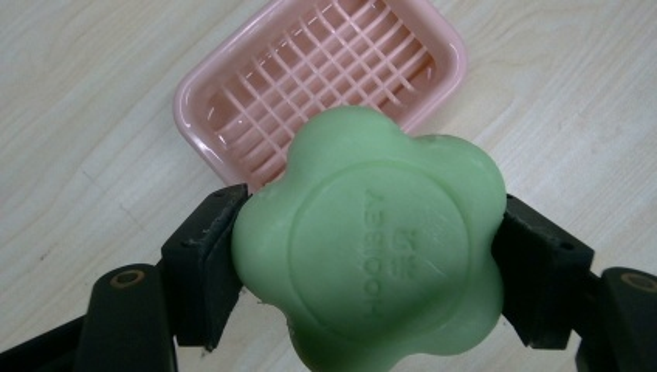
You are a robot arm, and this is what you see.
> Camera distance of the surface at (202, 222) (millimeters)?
About 75 millimeters from the camera.
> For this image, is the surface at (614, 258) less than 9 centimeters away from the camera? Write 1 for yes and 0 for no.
0
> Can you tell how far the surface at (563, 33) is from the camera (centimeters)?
Around 18.5 centimeters.
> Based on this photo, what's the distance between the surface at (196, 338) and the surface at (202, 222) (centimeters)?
Roughly 2.5 centimeters.
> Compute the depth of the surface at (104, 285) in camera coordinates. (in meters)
I'd estimate 0.063 meters.
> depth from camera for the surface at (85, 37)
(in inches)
Roughly 7.0 inches.
